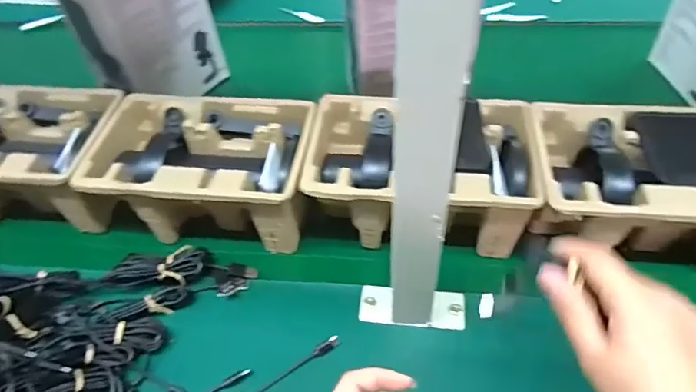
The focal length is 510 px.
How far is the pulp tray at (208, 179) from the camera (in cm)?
56.1
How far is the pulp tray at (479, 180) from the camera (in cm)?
53.4
